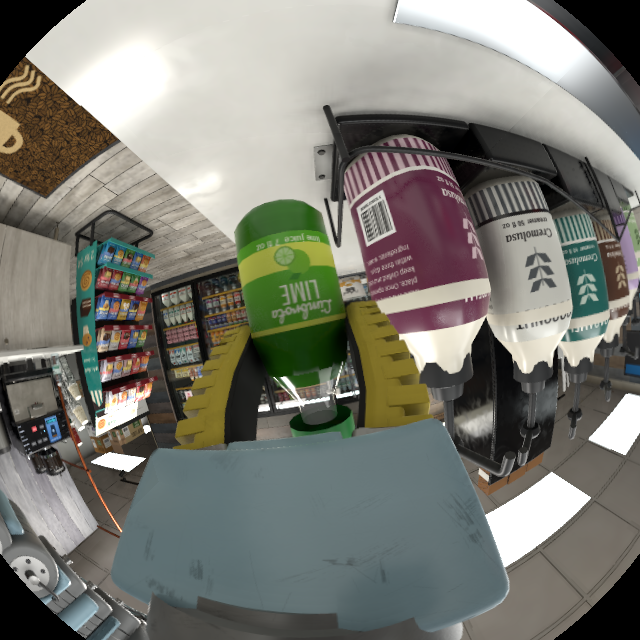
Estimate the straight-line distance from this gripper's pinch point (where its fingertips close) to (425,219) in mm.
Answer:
123

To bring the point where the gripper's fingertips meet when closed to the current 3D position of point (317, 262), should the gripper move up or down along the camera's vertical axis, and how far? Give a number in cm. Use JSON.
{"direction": "up", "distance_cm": 3.8}

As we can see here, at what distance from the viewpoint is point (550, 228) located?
150mm

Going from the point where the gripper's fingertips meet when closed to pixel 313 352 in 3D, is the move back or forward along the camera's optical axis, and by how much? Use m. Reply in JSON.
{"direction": "back", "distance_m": 0.031}

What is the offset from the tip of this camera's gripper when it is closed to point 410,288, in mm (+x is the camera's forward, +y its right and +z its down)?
(31, 78, -34)

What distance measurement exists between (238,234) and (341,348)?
0.081 m

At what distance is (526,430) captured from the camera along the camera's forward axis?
202mm

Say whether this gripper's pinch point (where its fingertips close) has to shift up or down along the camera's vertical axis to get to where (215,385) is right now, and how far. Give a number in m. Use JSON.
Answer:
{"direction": "down", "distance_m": 0.017}

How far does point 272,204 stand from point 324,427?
0.447 ft

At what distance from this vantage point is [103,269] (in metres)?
1.101

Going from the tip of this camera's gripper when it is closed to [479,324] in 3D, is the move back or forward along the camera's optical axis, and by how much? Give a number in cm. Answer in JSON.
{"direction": "forward", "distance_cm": 3.4}

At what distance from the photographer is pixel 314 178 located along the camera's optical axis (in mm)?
237

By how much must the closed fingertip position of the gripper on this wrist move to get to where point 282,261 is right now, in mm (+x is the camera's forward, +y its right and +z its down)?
(-33, -7, -37)

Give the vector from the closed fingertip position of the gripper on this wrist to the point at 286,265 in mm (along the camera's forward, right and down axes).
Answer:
(-33, -5, -35)

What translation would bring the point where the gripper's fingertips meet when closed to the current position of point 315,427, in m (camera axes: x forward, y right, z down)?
(0.009, 0.007, 0.061)

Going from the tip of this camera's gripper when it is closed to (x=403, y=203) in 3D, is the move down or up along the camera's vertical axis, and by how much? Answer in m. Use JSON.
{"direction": "up", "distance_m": 0.100}

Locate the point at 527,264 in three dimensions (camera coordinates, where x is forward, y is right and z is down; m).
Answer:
(0.165, 0.201, -0.054)

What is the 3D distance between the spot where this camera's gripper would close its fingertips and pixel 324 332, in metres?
0.032

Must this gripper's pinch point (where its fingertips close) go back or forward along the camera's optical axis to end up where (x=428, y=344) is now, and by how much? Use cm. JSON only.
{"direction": "forward", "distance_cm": 4.3}

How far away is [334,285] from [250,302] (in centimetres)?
4.3
